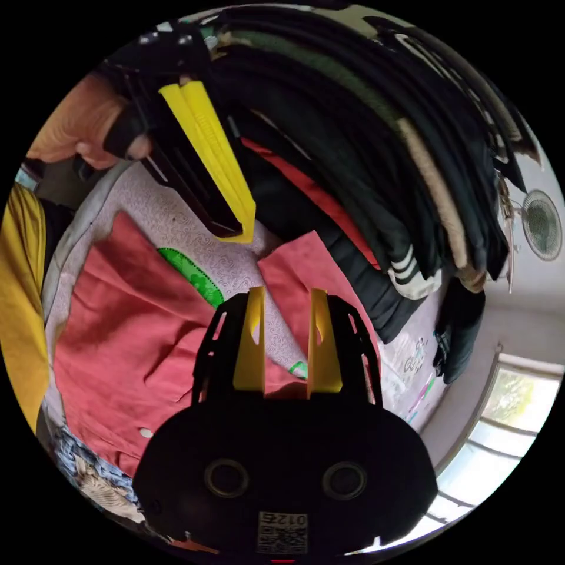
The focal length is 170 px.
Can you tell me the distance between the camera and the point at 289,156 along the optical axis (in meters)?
0.171

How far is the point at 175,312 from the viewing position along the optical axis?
0.557ft

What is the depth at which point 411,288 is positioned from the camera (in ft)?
0.810

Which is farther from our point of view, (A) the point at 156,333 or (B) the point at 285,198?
(B) the point at 285,198

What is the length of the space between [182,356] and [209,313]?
0.212ft

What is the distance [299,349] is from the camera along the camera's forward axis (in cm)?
23.9

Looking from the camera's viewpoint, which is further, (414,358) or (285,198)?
(414,358)

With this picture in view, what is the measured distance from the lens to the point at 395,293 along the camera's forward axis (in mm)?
277

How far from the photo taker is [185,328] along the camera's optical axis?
175mm

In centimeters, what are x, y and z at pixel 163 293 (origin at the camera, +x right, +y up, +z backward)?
(-13.9, -0.7, -16.7)

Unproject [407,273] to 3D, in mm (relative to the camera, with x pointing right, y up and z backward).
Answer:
(206, 23, -223)

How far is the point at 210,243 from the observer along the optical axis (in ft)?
0.631

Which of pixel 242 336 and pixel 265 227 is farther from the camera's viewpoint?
pixel 265 227

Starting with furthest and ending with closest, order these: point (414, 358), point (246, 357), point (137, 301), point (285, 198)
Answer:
point (414, 358) > point (285, 198) > point (137, 301) > point (246, 357)

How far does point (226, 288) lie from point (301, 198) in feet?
0.525

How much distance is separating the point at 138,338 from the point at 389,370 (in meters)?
0.548

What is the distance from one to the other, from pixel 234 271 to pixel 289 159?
0.162 m

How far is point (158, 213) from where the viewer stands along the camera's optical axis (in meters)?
0.162

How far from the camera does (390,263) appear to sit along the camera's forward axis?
22.9cm

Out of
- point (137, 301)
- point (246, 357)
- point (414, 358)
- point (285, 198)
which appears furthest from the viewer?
point (414, 358)

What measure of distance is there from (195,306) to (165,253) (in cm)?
7.6

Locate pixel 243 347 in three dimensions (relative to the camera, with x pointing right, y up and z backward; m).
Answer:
(-0.018, -0.028, -0.074)

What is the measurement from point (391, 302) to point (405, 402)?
559mm
